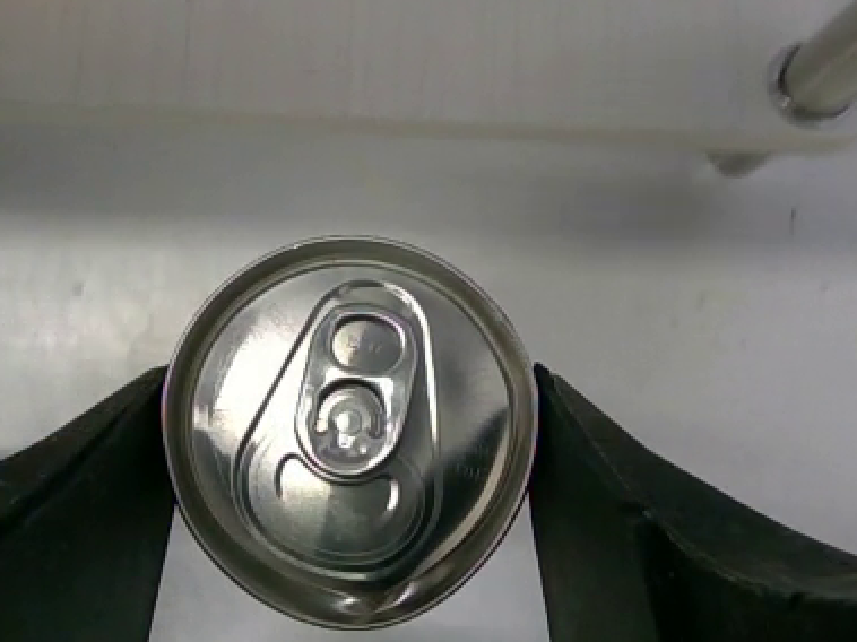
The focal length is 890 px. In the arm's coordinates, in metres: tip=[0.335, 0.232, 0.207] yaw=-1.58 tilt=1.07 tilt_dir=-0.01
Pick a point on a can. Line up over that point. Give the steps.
Can: pixel (349, 410)
Where the gripper would land: (353, 392)
Gap right in the picture ~ 0.000 m
Gap up in the picture ~ -0.004 m
Picture right, in the arm's axes = (cos(yaw), sin(yaw)) = (cos(-1.58), sin(-1.58)) = (-0.009, -1.000)
Picture up, in the arm's axes = (-sin(yaw), cos(yaw)) = (1.000, -0.009)
Move = gap right * picture right + gap up * picture up = 0.000 * (-0.009, -1.000) + (-0.004) * (1.000, -0.009) = (-0.004, 0.000) m
New position = tip + move = (0.335, 0.232) + (-0.004, 0.000) = (0.331, 0.232) m
Distance to move = sqrt((-0.004)**2 + 0.000**2) = 0.004 m
Already lined up (within 0.02 m)? 0.004 < 0.02, so yes
